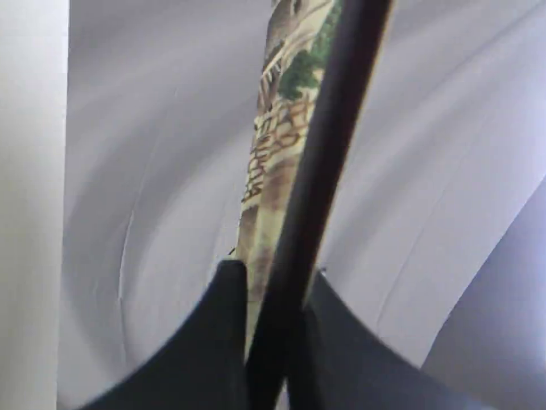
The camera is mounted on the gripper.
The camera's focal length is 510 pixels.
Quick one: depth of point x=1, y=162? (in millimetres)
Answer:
313mm
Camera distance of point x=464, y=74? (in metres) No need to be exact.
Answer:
1.22m
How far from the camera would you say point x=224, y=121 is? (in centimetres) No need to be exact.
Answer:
129cm
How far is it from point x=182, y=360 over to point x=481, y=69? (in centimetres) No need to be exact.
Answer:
130cm
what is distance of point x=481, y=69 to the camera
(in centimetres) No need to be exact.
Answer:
122cm
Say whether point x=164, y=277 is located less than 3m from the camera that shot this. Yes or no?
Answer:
yes
